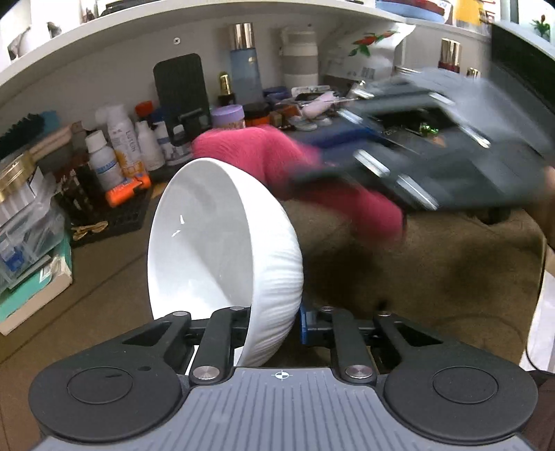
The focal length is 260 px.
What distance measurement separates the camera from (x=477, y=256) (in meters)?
0.207

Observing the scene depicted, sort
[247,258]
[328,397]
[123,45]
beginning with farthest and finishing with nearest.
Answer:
[123,45]
[247,258]
[328,397]

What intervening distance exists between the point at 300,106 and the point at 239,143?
1.040ft

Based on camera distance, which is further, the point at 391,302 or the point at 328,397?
the point at 391,302

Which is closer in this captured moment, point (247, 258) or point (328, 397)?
point (328, 397)

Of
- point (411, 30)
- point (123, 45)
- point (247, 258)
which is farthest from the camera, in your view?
point (411, 30)

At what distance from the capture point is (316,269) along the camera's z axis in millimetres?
216

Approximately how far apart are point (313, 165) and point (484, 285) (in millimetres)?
193

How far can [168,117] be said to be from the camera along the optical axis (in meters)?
0.281

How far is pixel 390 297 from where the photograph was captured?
7.44 inches

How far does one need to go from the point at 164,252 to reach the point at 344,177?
120mm

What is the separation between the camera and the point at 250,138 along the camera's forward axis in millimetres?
131

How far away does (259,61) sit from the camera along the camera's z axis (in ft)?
1.473

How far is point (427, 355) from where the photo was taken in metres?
0.062

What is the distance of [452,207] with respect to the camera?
92 millimetres

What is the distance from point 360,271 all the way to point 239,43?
0.429 metres

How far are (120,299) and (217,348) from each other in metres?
0.185

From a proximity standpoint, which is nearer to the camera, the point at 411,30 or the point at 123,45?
the point at 123,45

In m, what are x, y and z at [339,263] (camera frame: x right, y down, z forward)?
(0.047, 0.023, 0.219)

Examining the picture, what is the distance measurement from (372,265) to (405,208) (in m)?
0.113

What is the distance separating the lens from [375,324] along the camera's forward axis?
9.2 cm

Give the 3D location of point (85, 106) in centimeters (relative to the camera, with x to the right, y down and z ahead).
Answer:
(-31.7, -20.8, 28.5)

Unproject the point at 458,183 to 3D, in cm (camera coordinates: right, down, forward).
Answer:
(7.6, -2.3, 9.3)
